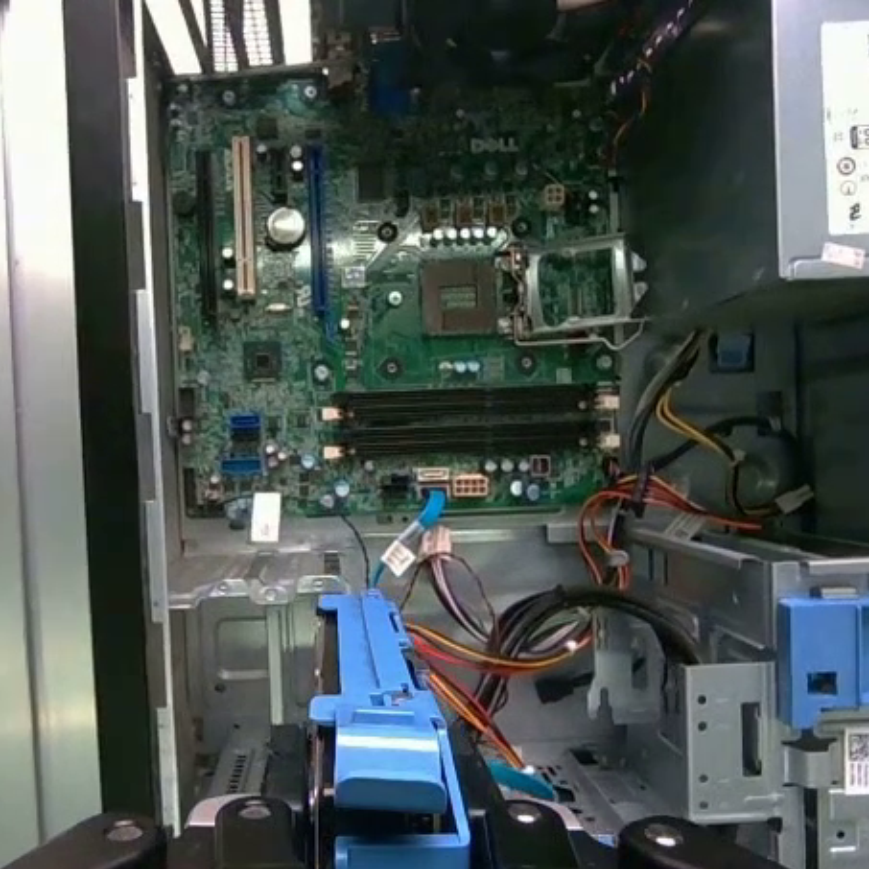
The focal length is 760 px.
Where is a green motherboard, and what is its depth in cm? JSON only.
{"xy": [396, 286], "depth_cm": 41.7}
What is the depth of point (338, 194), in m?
0.416
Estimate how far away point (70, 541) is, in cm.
44.0
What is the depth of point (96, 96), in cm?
26.4
